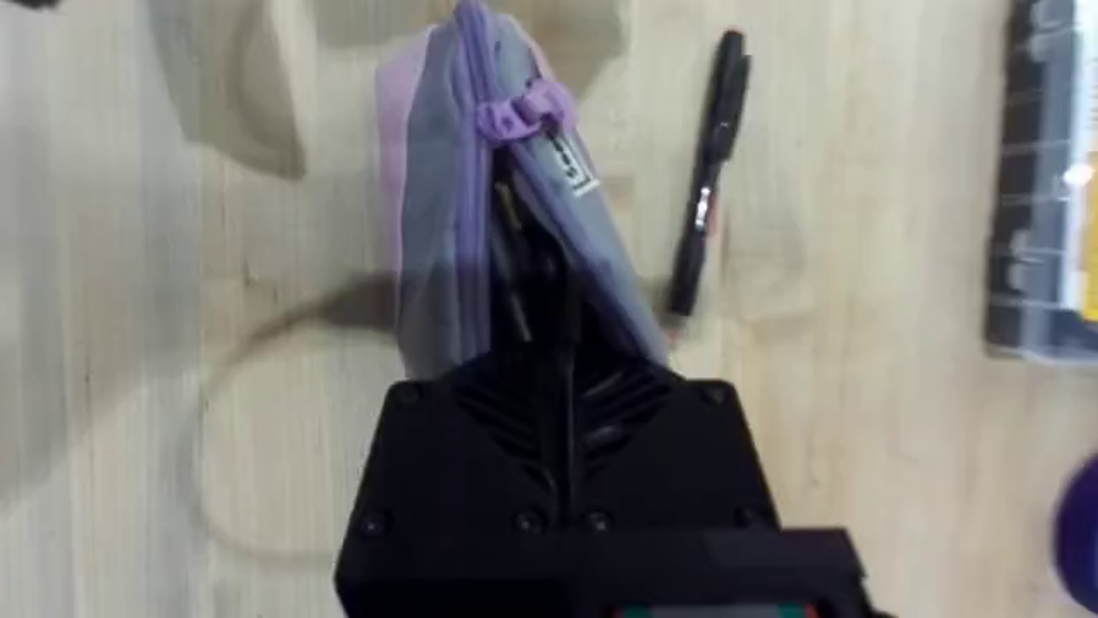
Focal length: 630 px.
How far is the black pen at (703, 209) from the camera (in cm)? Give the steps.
Actual size ~ 12.7 cm
Edges: (683, 318), (738, 33)
Size in pixels = sqrt((738 - 683)**2 + (318 - 33)**2) = 290 px
Depth = focal length * actual size / size in pixels = 630 * 12.7 / 290 = 27.6 cm
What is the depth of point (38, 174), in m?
0.25
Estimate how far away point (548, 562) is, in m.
0.12
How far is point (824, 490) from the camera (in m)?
0.31
